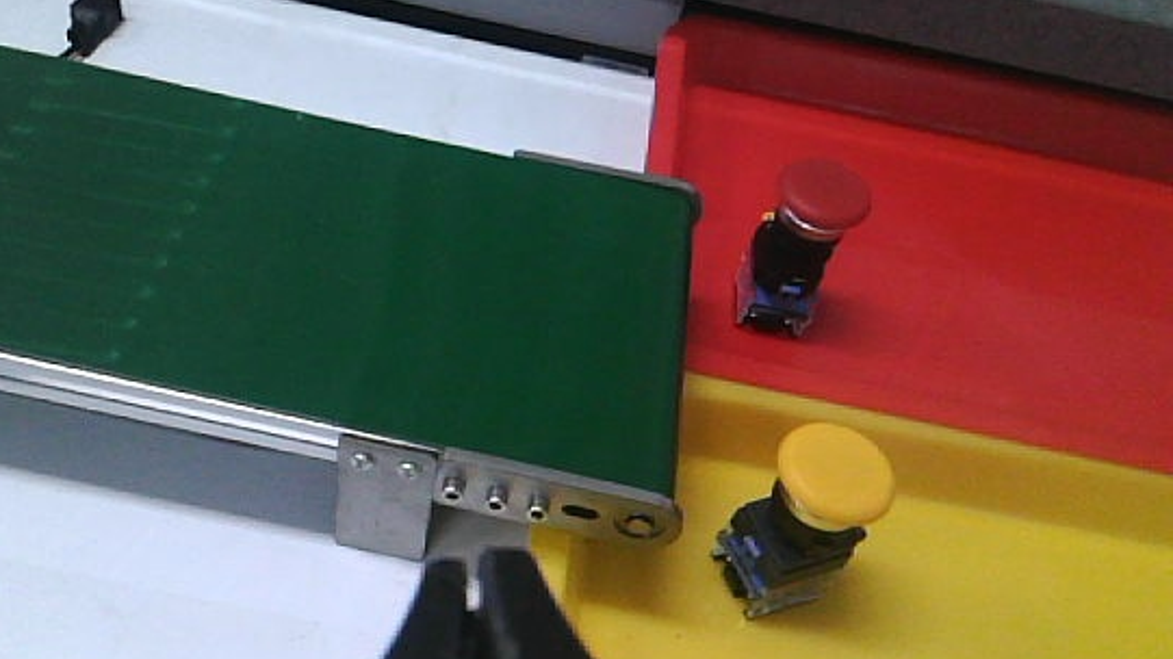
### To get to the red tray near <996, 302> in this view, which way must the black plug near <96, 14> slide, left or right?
right

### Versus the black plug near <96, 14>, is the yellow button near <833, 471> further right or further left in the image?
right

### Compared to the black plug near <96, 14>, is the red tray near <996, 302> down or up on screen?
down

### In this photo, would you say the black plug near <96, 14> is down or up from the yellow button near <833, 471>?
up

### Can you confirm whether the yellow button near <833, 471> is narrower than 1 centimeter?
no

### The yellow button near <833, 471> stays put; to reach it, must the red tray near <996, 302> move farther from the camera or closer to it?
closer

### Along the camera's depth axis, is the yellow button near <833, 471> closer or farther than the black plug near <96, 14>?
closer

